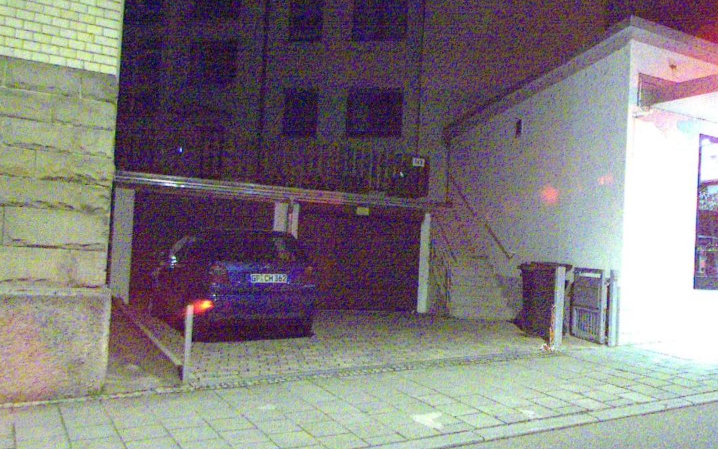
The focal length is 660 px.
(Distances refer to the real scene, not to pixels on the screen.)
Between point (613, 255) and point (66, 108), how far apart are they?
6802 millimetres

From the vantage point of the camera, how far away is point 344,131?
1900 cm

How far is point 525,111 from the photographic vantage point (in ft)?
39.0

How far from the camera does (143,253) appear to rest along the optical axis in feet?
40.5

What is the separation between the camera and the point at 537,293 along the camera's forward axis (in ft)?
31.6

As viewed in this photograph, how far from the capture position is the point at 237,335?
8.41 meters

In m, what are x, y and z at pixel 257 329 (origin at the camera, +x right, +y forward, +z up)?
(-1.35, 8.95, -1.37)

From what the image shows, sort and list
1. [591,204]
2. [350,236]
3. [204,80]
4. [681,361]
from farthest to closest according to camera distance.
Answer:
1. [204,80]
2. [350,236]
3. [591,204]
4. [681,361]

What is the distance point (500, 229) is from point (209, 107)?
10029mm

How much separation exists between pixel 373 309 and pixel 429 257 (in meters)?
1.68

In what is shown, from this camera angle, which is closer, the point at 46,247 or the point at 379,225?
the point at 46,247

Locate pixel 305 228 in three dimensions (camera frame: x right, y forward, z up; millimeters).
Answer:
(-1037, 13078, -77)

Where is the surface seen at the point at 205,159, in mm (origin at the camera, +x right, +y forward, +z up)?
(-2891, 12766, 1197)

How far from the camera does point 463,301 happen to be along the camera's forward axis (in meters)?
12.0

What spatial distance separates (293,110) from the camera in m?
22.8

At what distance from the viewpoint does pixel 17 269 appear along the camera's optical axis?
548 centimetres

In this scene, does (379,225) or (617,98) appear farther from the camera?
(379,225)

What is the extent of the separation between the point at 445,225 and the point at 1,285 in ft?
36.1

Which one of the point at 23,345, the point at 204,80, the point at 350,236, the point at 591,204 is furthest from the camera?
the point at 204,80

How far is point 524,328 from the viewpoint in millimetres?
9592

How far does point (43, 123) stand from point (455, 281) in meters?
8.48

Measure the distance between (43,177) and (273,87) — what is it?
14415 mm

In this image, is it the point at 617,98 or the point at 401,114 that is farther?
the point at 401,114
